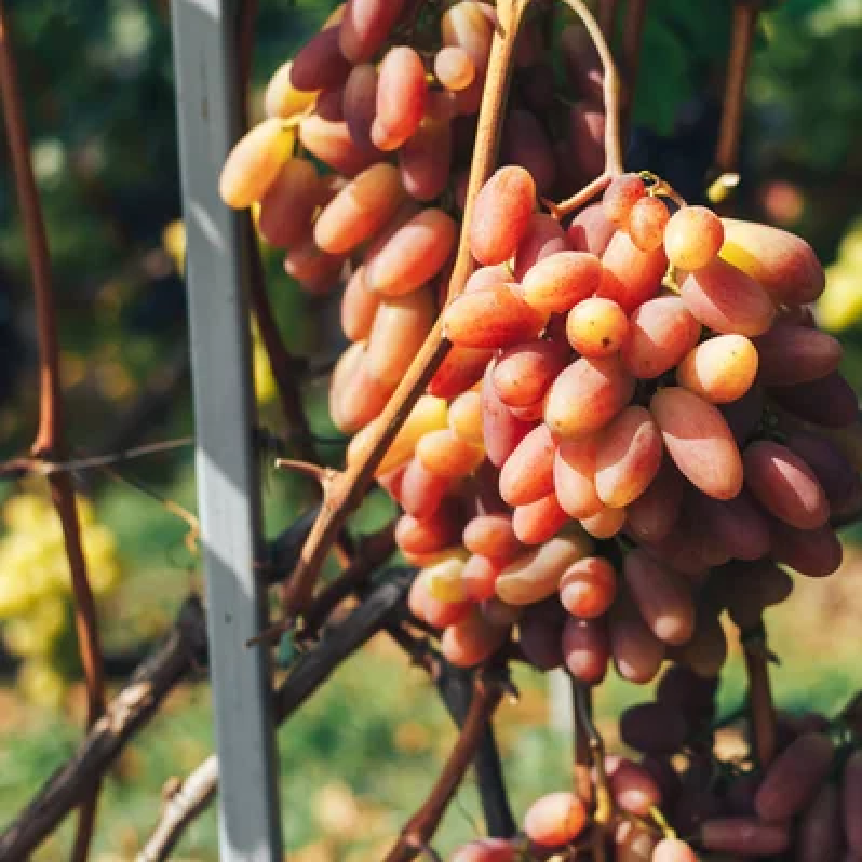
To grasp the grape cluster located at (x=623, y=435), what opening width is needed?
The grape cluster located at (x=623, y=435): about 12 centimeters.
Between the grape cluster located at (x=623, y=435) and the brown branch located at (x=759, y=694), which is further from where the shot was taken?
Probably the brown branch.
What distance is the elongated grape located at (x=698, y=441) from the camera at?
Its depth is about 56 centimeters.
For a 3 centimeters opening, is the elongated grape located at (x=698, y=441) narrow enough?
yes
